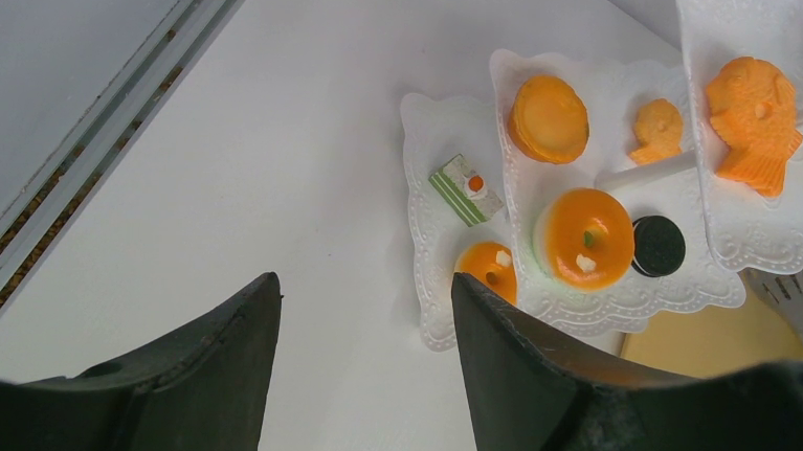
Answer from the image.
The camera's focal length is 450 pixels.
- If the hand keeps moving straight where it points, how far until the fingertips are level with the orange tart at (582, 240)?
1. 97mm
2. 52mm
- 1
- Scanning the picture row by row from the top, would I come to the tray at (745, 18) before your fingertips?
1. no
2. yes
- 2
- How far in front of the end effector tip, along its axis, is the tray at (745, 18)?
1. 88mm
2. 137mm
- 2
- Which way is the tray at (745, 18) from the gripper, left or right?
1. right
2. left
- 1
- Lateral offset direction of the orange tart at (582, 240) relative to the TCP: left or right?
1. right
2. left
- 1
